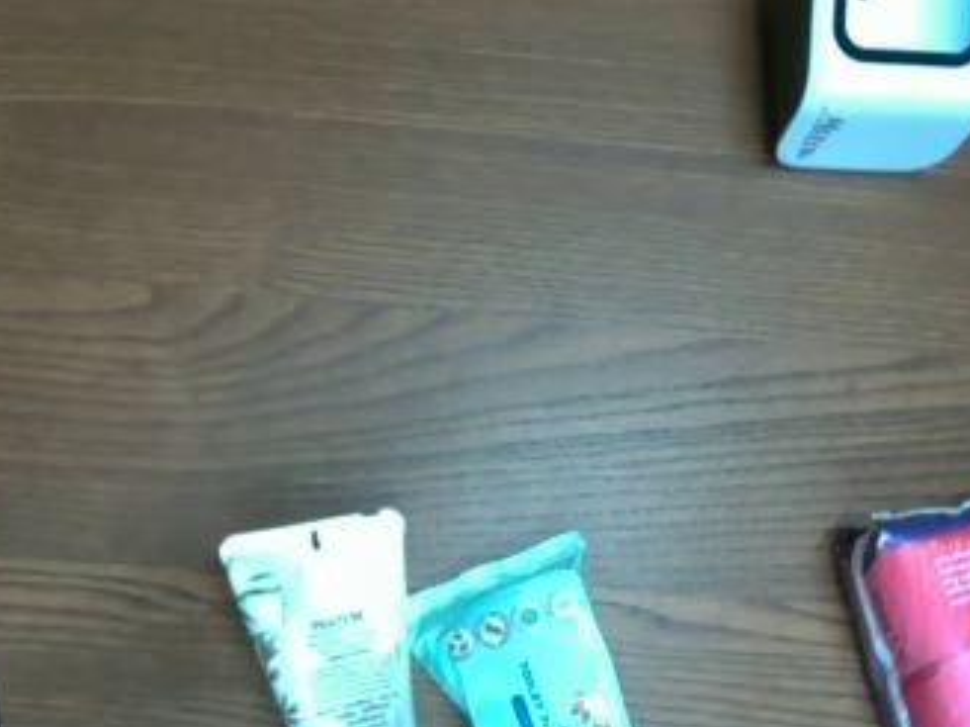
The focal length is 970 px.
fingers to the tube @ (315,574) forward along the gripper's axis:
24.0 centimeters
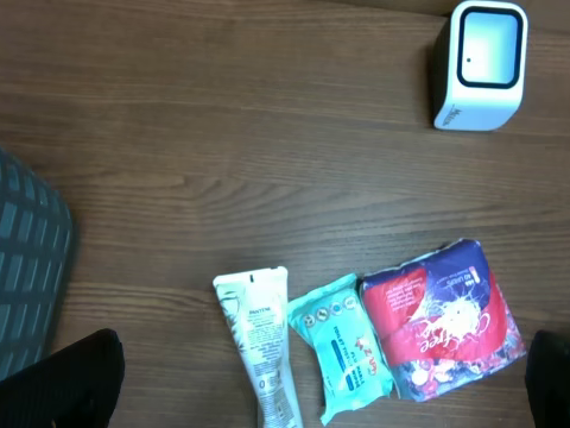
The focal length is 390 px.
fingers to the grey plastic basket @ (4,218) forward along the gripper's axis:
16.4 centimeters
